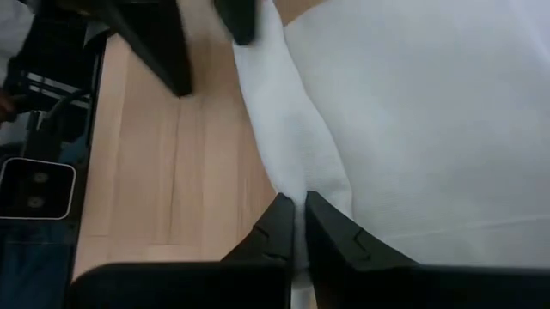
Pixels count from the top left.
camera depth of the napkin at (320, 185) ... 4.3 inches
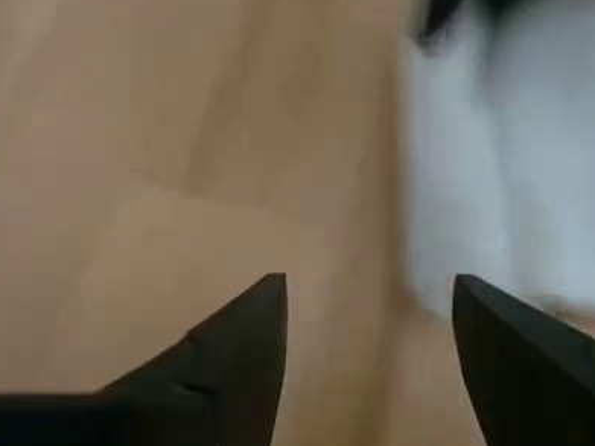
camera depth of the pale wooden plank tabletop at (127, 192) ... 6.0 inches
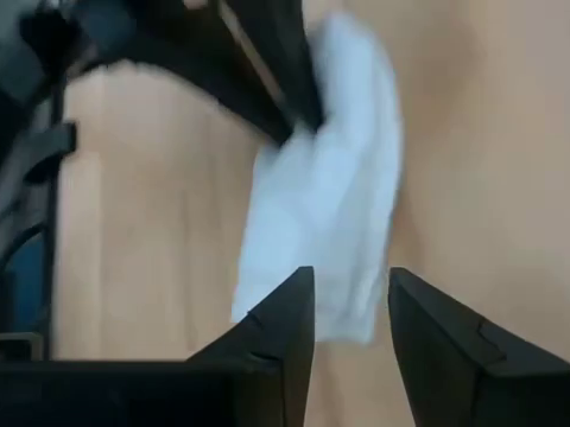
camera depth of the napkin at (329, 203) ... 5.8 inches
